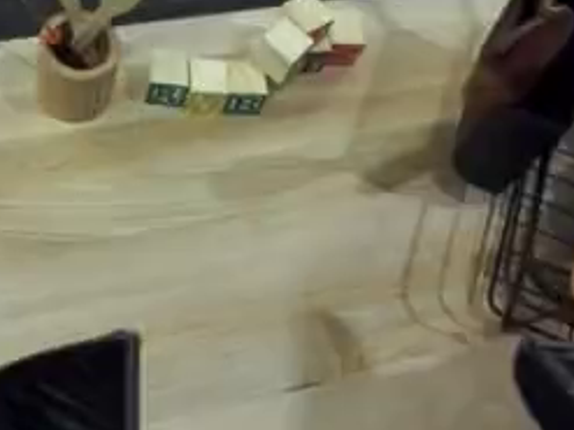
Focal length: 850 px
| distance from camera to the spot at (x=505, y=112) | 61.4 cm |
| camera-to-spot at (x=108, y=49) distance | 60.8 cm |
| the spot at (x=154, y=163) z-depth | 64.4 cm |
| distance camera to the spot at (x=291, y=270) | 64.1 cm |
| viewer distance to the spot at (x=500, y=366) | 66.3 cm |
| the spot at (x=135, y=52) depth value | 68.2 cm |
